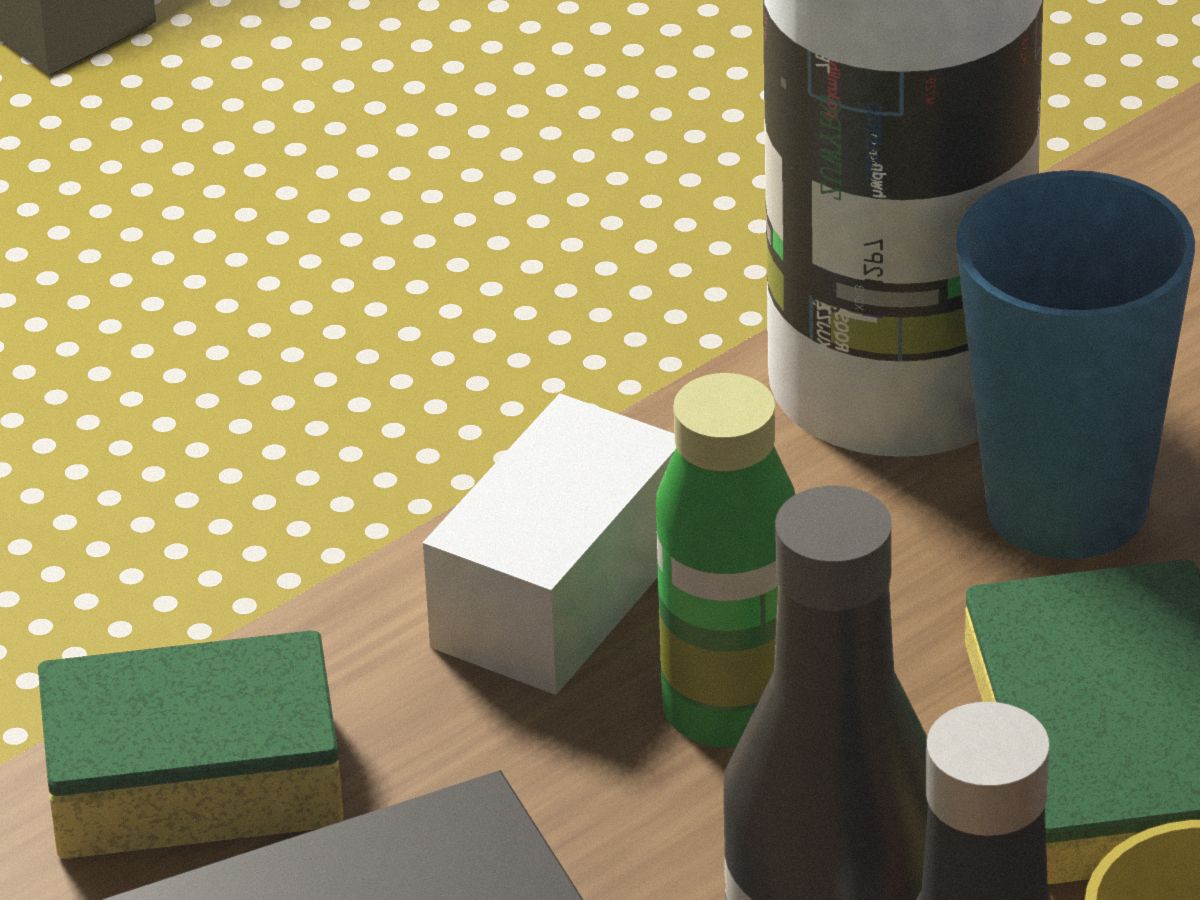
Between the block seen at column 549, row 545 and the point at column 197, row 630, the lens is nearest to the block seen at column 549, row 545.
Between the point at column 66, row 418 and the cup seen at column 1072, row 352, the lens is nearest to the cup seen at column 1072, row 352.
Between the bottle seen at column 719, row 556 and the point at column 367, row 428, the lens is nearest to the bottle seen at column 719, row 556.
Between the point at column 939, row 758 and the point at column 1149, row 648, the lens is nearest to the point at column 939, row 758.
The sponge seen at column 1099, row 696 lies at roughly 1.67 m from the camera.
